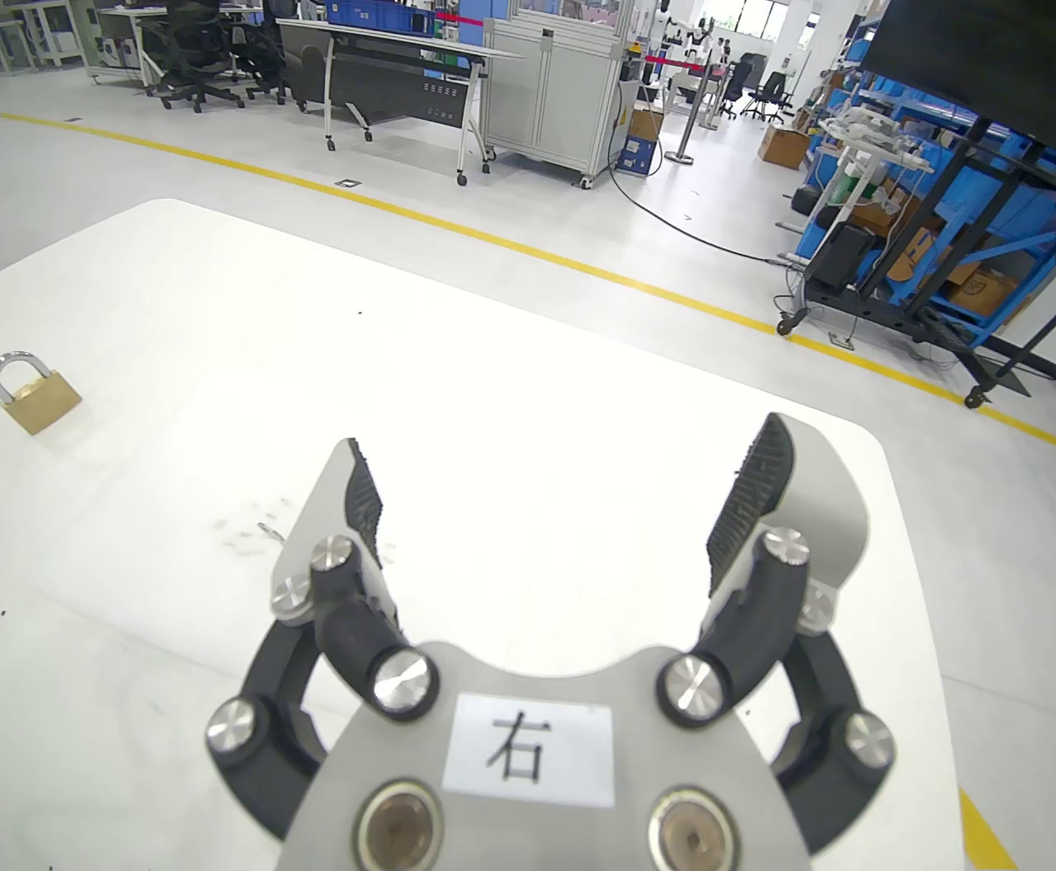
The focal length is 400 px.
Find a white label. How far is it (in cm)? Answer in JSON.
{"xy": [511, 748], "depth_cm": 5.0}
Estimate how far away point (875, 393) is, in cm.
165.8
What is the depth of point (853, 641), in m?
0.266
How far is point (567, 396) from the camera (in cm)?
37.5
